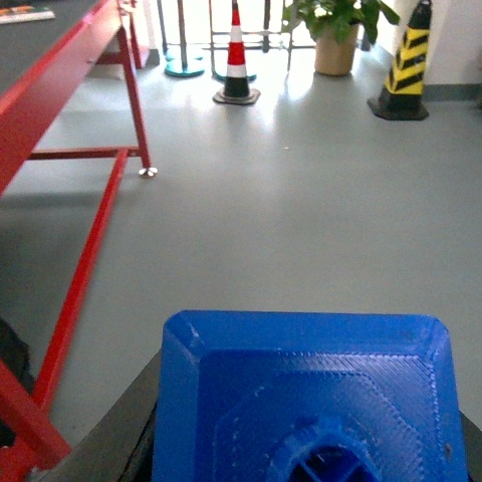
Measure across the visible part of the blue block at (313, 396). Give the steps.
Actual span ≈ 4.6 cm
Endpoints: (160, 396), (456, 396)
Span in the image = 456 − 160 = 296 px
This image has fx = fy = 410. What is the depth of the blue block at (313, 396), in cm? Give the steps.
Depth = focal length × actual span / span in the image = 410 × 4.6 / 296 = 6.4 cm
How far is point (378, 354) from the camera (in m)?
0.06
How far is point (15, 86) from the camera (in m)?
0.79
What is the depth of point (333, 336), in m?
0.06
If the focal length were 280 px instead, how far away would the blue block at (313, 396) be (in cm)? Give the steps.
Depth = focal length × actual span / span in the image = 280 × 4.6 / 296 = 4.4 cm
